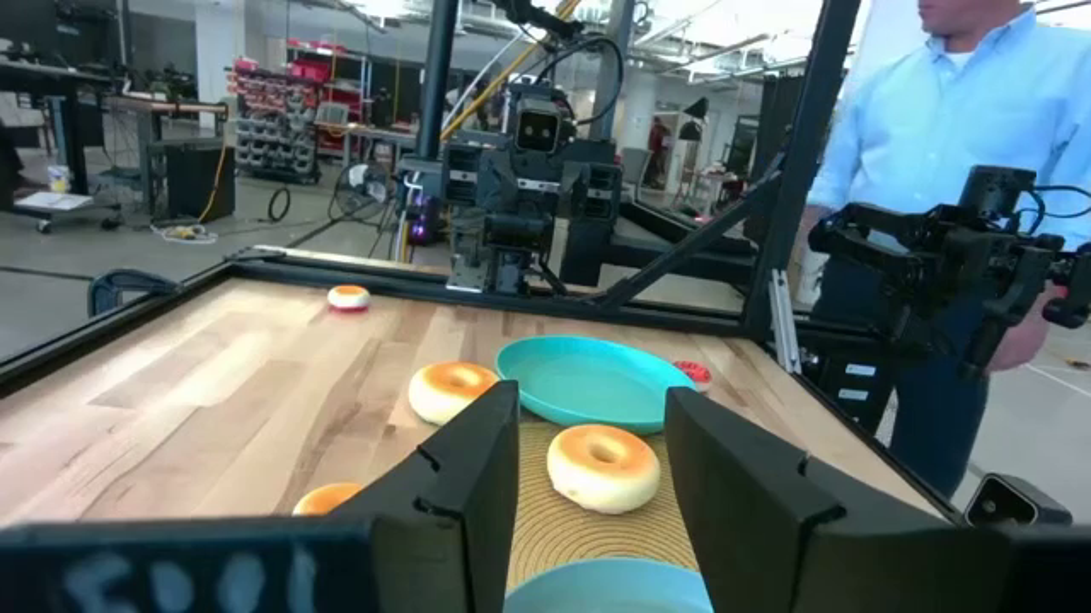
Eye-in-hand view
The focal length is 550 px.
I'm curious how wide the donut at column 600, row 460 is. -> roughly 2.7 in
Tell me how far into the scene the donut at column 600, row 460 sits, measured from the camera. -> Depth: 14.3 in.
